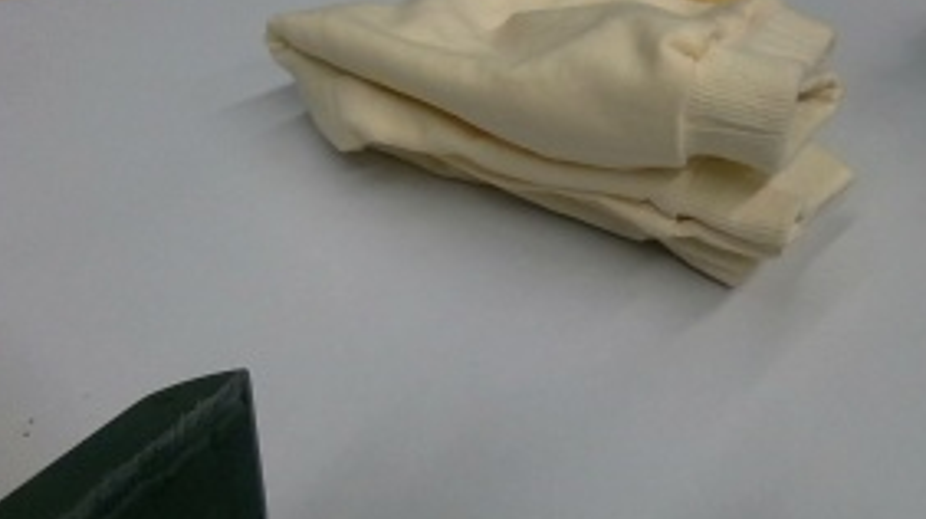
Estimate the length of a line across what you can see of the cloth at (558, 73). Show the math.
True span ~ 19.5 cm
Edges: (357, 4), (845, 172)
Span in the image = sqrt((845 - 357)**2 + (172 - 4)**2) = 516 px
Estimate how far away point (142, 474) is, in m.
0.066
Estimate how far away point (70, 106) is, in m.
0.285
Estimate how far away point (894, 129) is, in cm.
31.5
